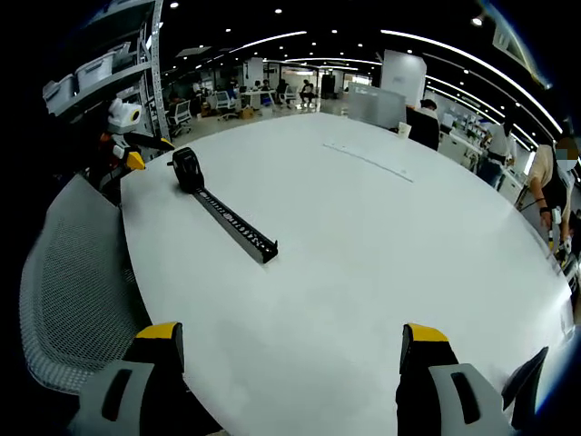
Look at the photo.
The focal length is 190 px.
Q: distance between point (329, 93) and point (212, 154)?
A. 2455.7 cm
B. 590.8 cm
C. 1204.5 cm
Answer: B
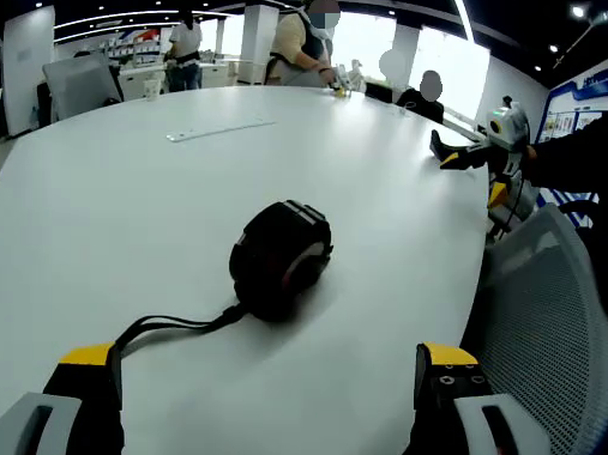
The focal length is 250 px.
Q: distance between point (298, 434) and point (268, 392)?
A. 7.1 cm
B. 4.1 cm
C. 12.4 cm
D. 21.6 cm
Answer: B
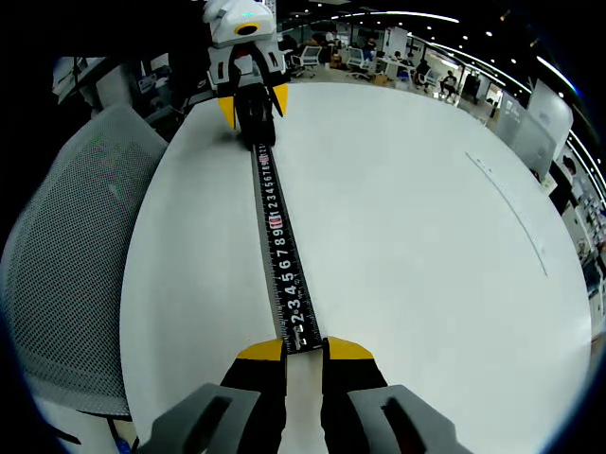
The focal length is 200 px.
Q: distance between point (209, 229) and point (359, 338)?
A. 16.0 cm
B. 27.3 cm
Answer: A
